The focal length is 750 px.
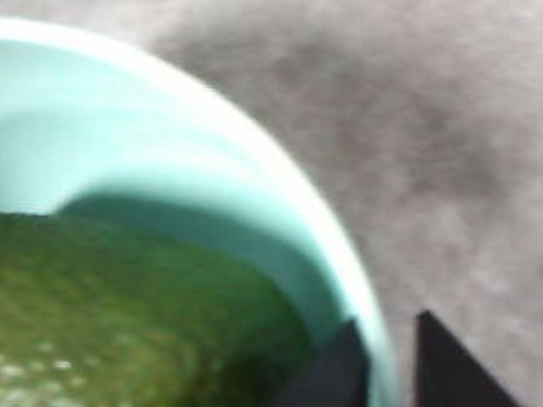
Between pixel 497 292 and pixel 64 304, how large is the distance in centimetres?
8.1

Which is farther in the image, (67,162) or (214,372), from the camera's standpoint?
(67,162)

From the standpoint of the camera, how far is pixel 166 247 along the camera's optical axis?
0.136m

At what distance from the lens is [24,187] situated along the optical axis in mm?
157

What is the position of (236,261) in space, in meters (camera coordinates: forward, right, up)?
(0.141, -0.006, -0.010)

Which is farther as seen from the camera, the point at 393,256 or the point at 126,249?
the point at 393,256

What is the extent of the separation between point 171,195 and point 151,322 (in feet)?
0.116

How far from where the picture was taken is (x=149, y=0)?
16.5 cm

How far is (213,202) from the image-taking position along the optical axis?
0.491ft

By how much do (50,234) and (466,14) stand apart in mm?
87

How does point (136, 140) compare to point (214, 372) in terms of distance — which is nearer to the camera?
point (214, 372)

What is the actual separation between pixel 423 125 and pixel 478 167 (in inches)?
0.55

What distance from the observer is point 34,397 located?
118 millimetres

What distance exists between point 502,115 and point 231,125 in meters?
0.064

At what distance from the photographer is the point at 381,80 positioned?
0.152m

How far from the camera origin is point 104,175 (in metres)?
0.155

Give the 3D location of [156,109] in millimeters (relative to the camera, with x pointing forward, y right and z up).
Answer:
(139, -20, 17)

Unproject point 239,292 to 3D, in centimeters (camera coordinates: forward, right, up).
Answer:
(13.4, -0.5, -1.5)

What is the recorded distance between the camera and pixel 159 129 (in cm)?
14.7

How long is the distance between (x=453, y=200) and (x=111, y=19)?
83mm

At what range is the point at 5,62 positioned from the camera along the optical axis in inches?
5.12
